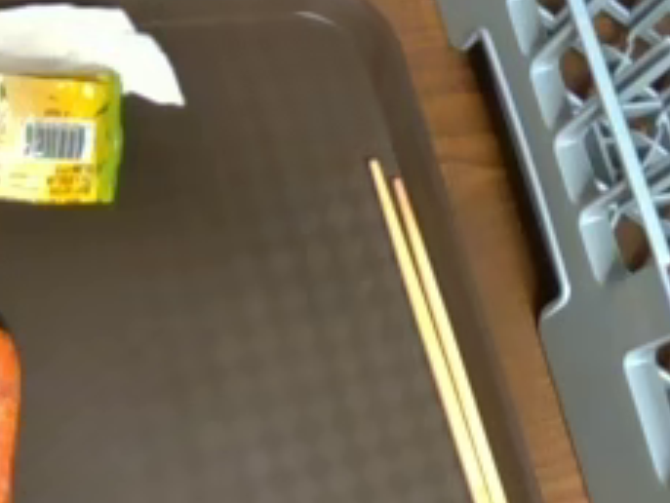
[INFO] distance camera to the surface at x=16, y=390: 38.8 cm
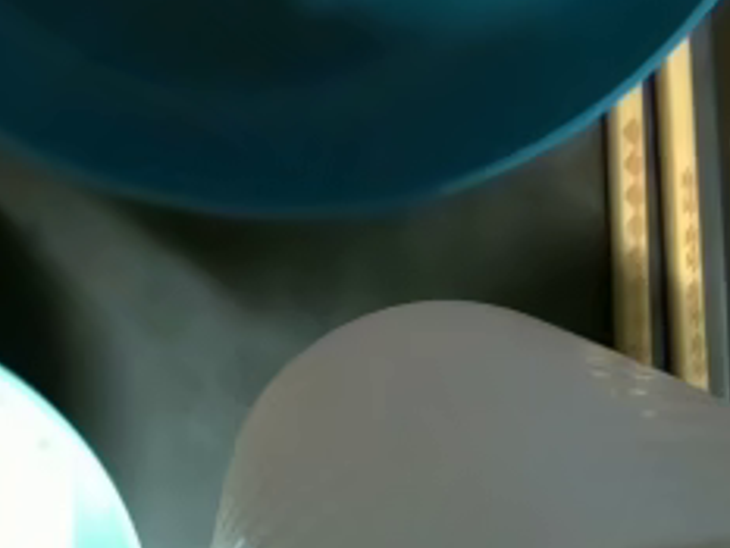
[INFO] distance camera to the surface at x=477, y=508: 7.2 cm
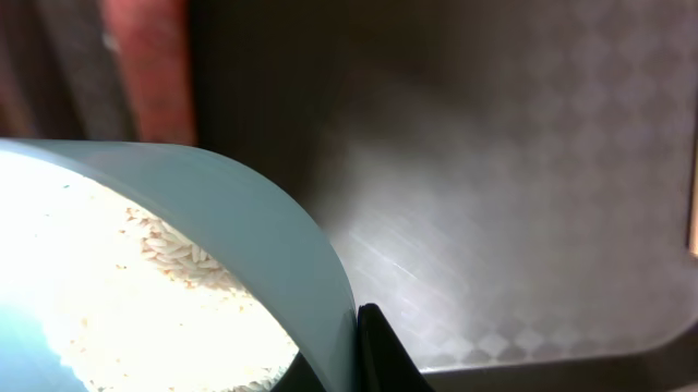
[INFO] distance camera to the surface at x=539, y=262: 16.2 cm
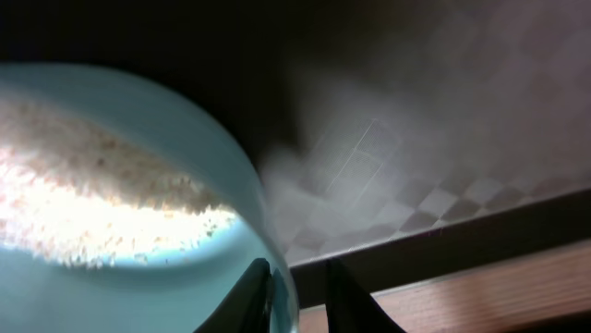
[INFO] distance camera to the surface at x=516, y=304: 16.3 cm
